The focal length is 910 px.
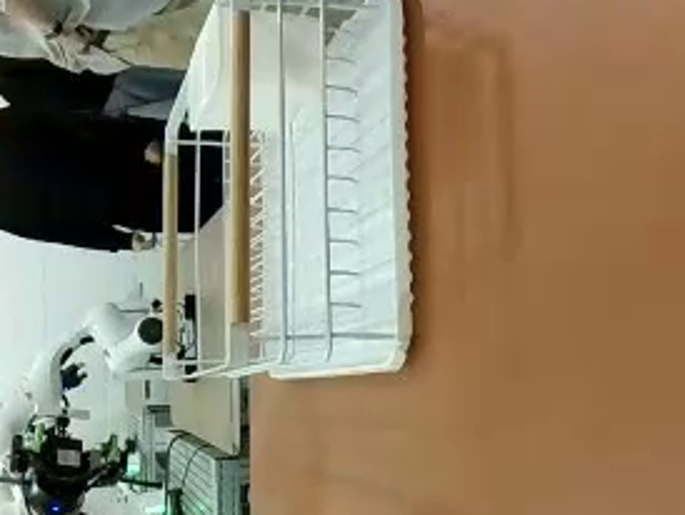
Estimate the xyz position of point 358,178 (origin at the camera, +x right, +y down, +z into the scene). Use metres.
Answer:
(0.015, -0.072, 0.822)

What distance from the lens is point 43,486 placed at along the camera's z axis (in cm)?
113.3

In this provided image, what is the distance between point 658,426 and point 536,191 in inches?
6.89

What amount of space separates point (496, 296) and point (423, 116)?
0.619ft

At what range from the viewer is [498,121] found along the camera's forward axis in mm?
583

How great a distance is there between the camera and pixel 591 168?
1.562 ft

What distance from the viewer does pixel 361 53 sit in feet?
2.497

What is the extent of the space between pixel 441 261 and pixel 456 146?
0.085m

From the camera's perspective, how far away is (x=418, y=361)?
0.697 meters

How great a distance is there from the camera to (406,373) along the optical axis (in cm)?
71.8

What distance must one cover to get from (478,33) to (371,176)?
0.688ft

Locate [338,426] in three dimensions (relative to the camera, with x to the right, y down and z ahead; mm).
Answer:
(-4, 166, 885)

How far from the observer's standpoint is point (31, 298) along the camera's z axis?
4176 mm

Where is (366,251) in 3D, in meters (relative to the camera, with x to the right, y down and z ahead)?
(0.021, -0.006, 0.795)

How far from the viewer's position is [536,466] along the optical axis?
0.516 metres

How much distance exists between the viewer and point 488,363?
0.581m

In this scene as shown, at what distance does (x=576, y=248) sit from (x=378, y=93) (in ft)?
1.019
